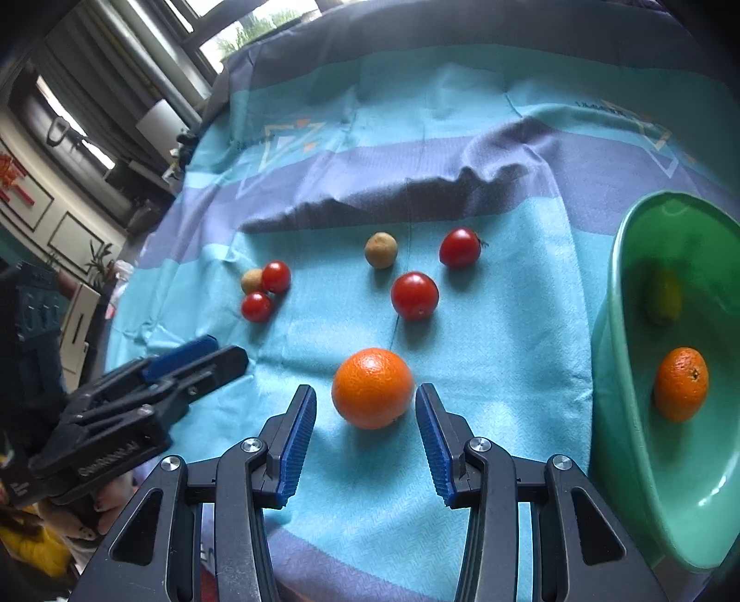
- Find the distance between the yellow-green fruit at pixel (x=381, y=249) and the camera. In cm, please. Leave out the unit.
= 20.7
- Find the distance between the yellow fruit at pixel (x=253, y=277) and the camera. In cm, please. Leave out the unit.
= 24.4
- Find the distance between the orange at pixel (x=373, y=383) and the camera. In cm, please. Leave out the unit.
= 13.4
